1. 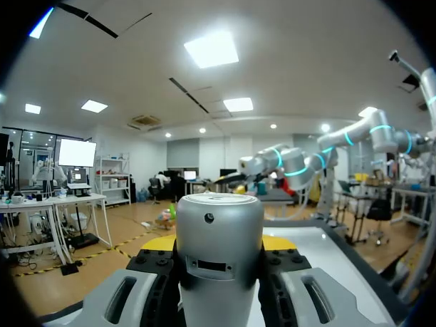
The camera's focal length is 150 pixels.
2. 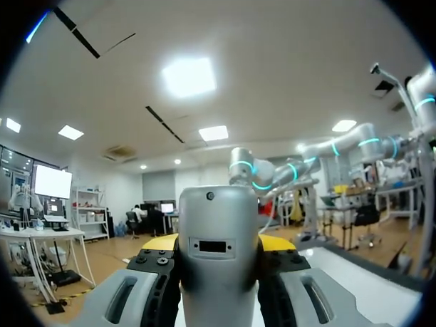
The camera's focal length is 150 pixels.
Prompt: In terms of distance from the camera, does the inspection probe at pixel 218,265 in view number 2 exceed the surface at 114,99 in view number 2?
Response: No

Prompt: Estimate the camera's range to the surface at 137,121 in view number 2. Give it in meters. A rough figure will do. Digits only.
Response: 2.6

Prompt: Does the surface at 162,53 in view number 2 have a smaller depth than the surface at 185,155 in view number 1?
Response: Yes

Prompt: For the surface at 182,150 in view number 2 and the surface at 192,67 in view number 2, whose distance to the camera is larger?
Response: surface at 182,150 in view number 2

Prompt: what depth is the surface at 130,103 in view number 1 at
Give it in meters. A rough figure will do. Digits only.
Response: 2.8

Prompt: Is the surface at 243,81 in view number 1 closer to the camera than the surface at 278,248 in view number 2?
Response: No

